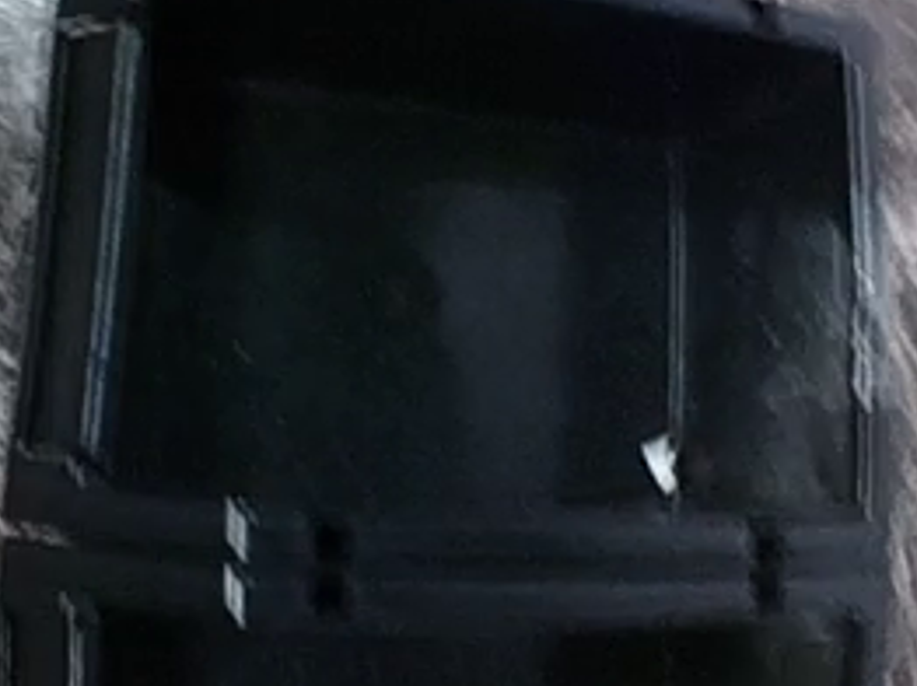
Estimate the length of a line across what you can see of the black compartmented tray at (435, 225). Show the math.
Real span ≈ 17.4 cm
Edge pixels: (45, 214), (870, 259)
Span in pixels = √((870 - 45)² + (259 - 214)²) = 826 px
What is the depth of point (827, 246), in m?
0.24
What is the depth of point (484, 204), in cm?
30.0
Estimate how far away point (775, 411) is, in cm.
25.9
